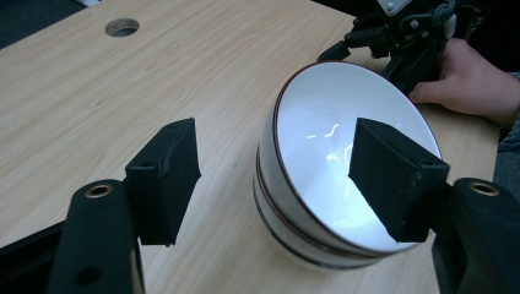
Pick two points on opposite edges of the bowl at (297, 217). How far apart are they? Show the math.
Physical size ≈ 14.6 cm
Opposite edges: (319, 264), (370, 71)
Size in the image = √((370 − 319)² + (264 − 71)²) = 200 px
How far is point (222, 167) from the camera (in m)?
0.278
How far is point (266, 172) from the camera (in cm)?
16.9
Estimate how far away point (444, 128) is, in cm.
32.8
